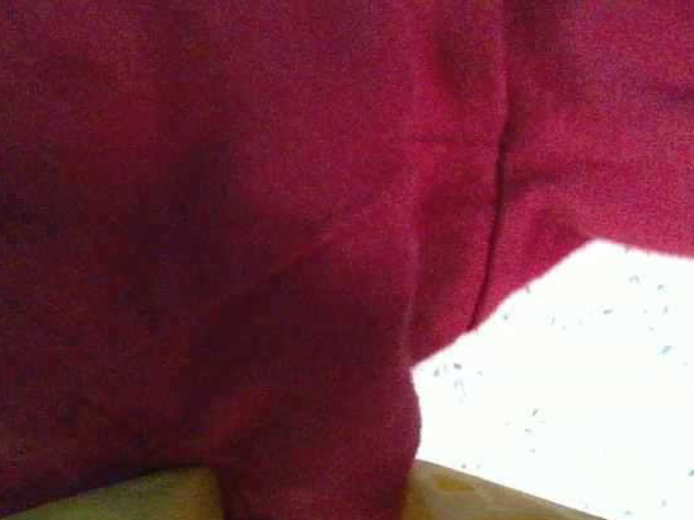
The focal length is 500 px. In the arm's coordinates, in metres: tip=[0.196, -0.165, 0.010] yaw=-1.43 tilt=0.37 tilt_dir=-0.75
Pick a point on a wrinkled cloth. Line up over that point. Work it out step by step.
Wrinkled cloth: pixel (187, 229)
Going straight down, the gripper lands at: (297, 486)
Gap right in the picture ~ -0.017 m
Gap up in the picture ~ 0.048 m
Picture right, in the arm's axes = (cos(yaw), sin(yaw)) = (cos(-1.43), sin(-1.43)) = (0.140, -0.990)
Picture up, in the arm's axes = (-sin(yaw), cos(yaw)) = (0.990, 0.140)
Move = gap right * picture right + gap up * picture up = -0.017 * (0.140, -0.990) + 0.048 * (0.990, 0.140) = (0.045, 0.024) m
Target = tip + move = (0.196, -0.165) + (0.045, 0.024) = (0.241, -0.141) m
Distance to move = sqrt(0.045**2 + 0.024**2) = 0.051 m
Already lined up (within 0.02 m)? 0.051 >= 0.02, so no
